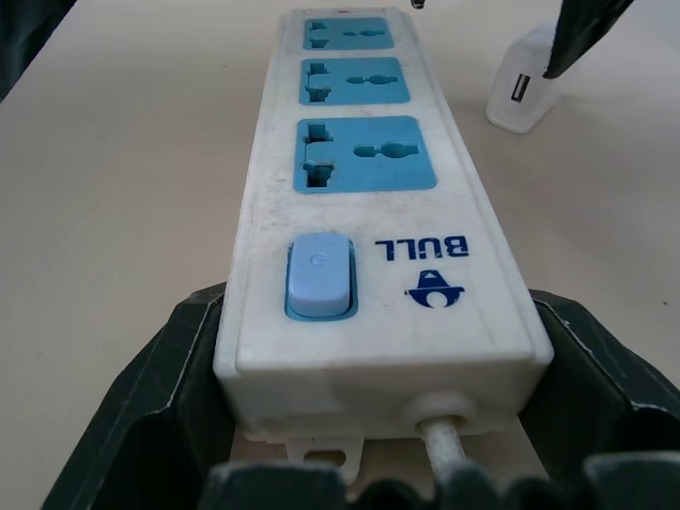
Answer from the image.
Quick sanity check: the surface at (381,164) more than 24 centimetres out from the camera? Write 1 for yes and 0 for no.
0

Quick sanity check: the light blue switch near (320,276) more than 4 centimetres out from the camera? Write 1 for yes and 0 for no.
1

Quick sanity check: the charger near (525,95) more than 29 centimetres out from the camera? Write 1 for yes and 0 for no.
0

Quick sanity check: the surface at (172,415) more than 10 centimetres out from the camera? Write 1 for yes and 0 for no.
0

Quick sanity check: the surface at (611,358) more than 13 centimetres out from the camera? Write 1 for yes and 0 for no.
0

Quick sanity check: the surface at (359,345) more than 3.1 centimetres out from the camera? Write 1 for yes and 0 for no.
1

